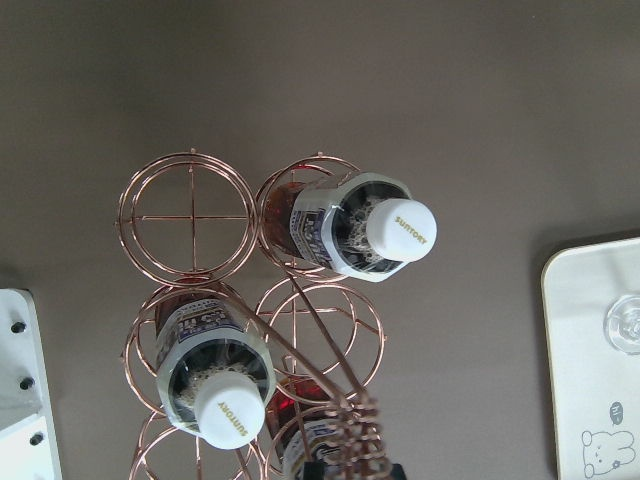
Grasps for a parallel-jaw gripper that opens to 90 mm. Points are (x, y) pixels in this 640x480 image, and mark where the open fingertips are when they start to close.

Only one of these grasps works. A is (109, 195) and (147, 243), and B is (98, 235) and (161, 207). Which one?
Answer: B

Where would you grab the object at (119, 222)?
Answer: [[140, 191], [143, 280]]

